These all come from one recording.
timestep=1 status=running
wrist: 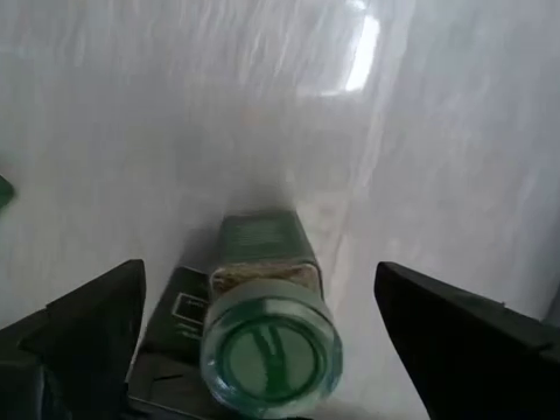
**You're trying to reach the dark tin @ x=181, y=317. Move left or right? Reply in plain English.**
Pretty sure it's left.

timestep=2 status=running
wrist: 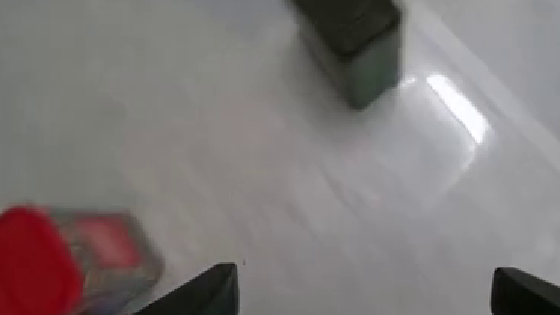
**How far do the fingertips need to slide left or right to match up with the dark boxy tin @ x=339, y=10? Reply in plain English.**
For the dark boxy tin @ x=339, y=10: 0.5cm to the left.

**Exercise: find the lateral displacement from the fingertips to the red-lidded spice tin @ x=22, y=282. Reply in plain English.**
About 12.7cm to the left, I think.

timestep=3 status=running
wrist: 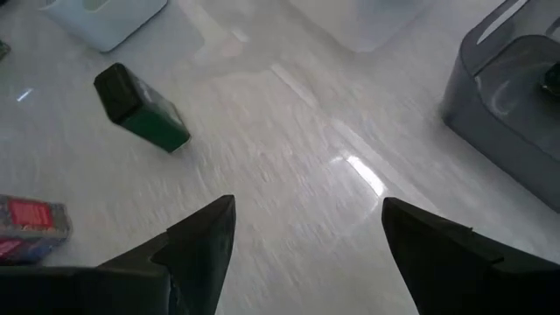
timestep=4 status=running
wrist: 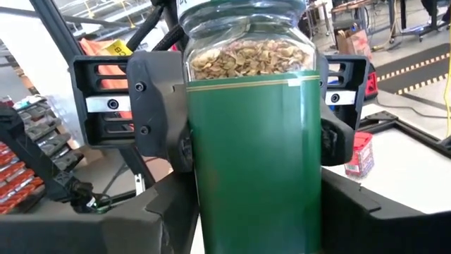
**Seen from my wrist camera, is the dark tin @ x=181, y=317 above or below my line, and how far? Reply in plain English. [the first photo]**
Just 4.9cm down.

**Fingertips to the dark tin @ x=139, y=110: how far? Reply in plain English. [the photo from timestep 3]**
Looks like 18.9cm.

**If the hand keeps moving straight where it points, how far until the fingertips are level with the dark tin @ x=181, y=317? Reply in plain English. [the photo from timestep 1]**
Looks like 4.8cm.

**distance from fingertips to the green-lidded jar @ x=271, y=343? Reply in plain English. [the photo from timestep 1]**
Around 1.9cm to the green-lidded jar @ x=271, y=343.

